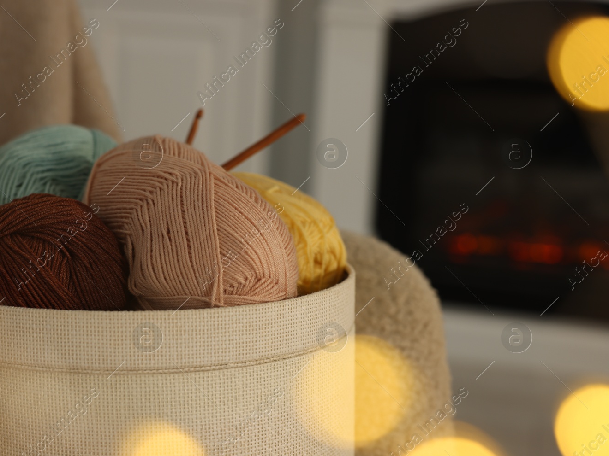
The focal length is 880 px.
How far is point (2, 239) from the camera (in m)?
0.445
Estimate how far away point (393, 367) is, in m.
0.555
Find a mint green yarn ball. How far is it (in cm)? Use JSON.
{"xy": [27, 172], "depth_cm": 51.3}
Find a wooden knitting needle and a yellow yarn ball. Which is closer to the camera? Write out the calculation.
Wooden knitting needle: at (265, 141), depth ≈ 55.5 cm
Yellow yarn ball: at (305, 233), depth ≈ 49.1 cm
Compare the depths: 49.1 < 55.5
Answer: yellow yarn ball
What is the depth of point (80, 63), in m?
0.697
